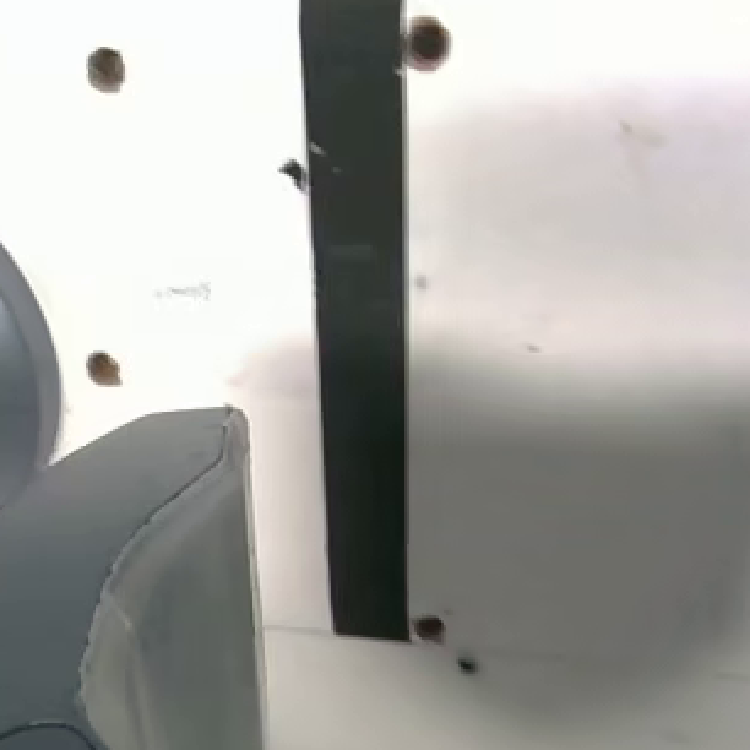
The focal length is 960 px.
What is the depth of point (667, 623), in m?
0.225
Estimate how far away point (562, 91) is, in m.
0.175
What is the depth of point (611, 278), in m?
0.190
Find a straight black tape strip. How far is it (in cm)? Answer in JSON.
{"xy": [356, 310], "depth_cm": 20.7}
